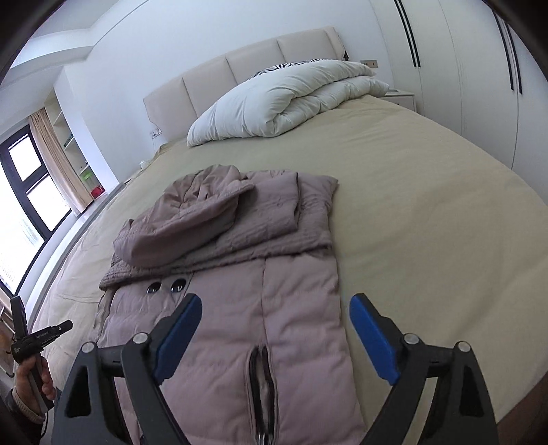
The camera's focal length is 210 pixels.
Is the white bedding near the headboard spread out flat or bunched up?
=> It is folded over and bunched up in a pile.
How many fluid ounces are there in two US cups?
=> 16 fluid ounces
How far is the folded white duvet seen at (284, 99) from where the picture was taken? Report lengths in meters. Reply in plain English.
=> It's 0.656 m away.
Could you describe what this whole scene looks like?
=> This is a bright bedroom with a large bed covered by a pale beige sheet, with white wardrobe doors to the right and a window to the left. A garment is spread across the bed, and bulky white bedding sits near the headboard. Two dark gripper fingers reach in from the bottom, and another gripper shows at the left edge.
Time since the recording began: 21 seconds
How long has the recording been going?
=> 21 seconds
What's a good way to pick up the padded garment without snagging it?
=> Grip the fabric gently and lift slowly.
